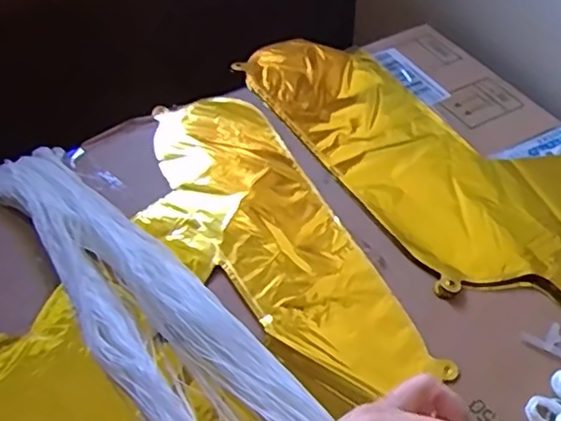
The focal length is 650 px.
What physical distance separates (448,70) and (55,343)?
1.597 feet

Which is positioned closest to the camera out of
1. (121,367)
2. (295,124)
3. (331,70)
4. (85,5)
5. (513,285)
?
(121,367)

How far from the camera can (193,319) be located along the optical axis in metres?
0.46

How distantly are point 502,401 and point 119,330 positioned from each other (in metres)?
0.28

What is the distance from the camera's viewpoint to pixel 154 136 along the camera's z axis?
0.62 metres

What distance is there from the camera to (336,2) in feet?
3.59

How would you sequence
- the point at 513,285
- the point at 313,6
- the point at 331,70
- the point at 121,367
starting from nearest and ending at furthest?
1. the point at 121,367
2. the point at 513,285
3. the point at 331,70
4. the point at 313,6

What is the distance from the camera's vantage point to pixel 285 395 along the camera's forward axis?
420 mm

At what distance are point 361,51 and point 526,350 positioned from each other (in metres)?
0.40

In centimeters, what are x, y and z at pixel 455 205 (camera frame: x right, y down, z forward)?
(15.3, -0.5, 55.5)

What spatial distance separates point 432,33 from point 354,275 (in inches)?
15.31

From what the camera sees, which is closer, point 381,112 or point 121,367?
point 121,367

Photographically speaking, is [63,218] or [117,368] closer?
[117,368]

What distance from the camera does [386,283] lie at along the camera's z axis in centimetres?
49.4

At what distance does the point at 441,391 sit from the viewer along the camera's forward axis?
1.040 feet

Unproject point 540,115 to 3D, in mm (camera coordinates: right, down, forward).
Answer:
(268, -98, 655)

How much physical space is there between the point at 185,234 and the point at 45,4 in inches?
21.42

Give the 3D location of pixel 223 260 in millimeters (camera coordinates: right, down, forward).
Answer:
(-45, 40, 516)

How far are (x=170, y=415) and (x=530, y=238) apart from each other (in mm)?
318

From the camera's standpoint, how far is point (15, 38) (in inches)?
36.60

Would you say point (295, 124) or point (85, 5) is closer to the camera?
point (295, 124)

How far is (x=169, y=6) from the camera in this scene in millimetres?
1006

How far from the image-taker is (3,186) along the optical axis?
0.58 meters
